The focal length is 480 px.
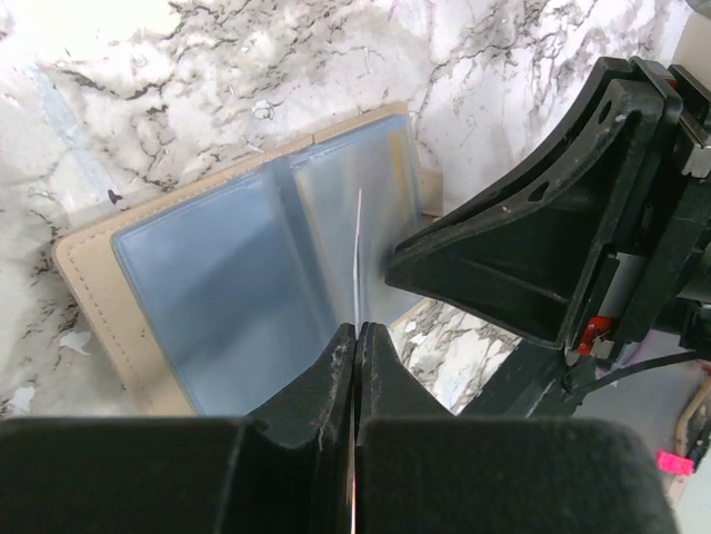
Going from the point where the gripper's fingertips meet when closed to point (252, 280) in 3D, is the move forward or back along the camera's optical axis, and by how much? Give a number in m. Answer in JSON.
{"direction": "forward", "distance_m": 0.030}

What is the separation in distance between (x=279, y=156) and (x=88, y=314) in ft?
0.274

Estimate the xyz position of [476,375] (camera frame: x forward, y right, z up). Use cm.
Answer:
(30.9, 7.9, -7.1)

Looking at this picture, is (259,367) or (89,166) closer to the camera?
(89,166)

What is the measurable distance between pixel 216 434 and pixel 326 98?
7.31 inches

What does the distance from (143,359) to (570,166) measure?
15.0 cm

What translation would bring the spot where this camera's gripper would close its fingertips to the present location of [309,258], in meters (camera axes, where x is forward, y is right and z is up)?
(0.045, -0.021, 0.024)

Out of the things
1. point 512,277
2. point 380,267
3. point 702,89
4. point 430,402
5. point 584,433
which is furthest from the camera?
point 380,267

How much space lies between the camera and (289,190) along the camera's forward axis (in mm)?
182

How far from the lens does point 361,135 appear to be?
0.200 metres

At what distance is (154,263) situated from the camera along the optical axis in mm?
153

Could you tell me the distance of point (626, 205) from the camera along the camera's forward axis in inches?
5.87

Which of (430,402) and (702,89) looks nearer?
(430,402)

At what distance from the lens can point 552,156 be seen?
0.182 metres

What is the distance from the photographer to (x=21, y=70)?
136 mm

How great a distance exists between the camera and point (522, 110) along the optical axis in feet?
0.973

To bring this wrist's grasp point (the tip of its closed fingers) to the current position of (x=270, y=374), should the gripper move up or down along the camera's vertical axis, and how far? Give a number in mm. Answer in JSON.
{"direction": "down", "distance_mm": 22}

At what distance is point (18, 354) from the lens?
146 mm

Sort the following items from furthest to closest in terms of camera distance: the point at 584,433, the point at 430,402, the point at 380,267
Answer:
the point at 380,267, the point at 430,402, the point at 584,433

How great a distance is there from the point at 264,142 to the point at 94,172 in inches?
2.35

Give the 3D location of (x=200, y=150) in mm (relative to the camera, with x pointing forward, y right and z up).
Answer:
(171, -53, 40)

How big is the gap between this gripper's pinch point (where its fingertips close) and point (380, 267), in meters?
0.077

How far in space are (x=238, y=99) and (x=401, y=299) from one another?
11.9 centimetres

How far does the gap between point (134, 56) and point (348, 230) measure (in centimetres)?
9.7

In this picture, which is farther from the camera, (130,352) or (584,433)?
(130,352)

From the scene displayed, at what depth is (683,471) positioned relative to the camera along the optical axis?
0.711 meters

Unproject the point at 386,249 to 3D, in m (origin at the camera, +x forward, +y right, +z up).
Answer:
(0.223, 0.015, 0.008)
